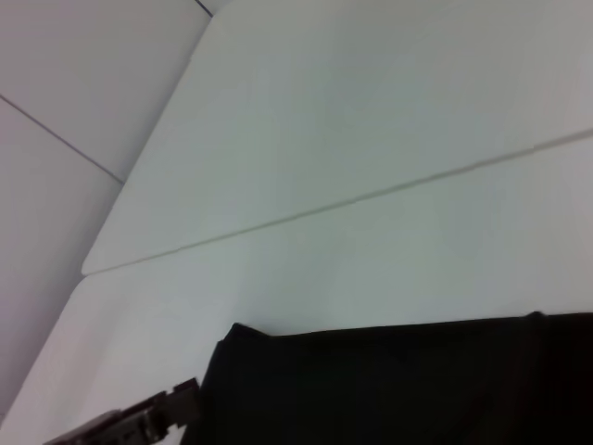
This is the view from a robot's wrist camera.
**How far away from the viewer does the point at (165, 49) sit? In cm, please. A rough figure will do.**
100 cm.

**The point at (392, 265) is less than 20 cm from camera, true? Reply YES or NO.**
NO.

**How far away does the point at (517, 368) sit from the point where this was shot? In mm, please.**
275 mm.

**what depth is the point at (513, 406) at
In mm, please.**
265 mm.

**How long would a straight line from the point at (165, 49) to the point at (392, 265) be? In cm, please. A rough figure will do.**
77 cm.

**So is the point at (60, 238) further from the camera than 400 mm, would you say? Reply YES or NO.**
YES.

